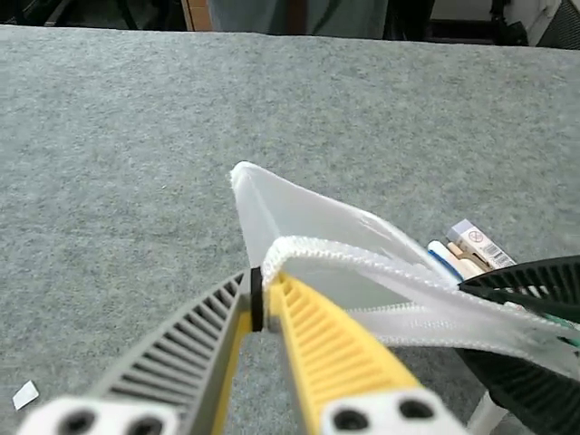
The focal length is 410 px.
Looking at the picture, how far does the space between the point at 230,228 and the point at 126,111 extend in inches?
6.92

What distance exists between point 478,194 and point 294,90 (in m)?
0.200

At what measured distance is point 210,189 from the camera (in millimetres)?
350

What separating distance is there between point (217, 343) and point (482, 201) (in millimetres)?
305

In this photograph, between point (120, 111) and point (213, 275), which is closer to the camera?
point (213, 275)

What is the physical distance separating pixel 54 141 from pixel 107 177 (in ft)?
0.236

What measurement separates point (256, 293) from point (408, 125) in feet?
1.029

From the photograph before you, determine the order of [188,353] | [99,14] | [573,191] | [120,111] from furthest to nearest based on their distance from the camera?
[99,14], [120,111], [573,191], [188,353]

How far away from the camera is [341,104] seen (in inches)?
16.01

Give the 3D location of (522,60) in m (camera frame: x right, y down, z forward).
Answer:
(0.257, -0.161, 0.438)

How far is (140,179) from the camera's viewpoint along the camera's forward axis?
357mm

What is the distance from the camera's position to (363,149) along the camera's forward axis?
37.3 centimetres

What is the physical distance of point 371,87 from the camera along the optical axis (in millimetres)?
420

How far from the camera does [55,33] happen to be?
0.479 metres

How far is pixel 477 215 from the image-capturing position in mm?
331

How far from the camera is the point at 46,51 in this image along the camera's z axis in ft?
1.510

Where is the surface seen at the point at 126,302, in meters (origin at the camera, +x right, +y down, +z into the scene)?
(-0.111, 0.065, 0.296)

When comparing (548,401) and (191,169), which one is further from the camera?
(191,169)

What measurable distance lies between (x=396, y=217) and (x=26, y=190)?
311 millimetres

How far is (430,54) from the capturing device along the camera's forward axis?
447mm

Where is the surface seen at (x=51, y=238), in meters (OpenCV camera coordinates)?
(-0.181, 0.021, 0.325)

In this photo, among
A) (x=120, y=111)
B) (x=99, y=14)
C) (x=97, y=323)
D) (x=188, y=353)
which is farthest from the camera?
(x=99, y=14)

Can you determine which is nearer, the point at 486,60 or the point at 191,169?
the point at 191,169
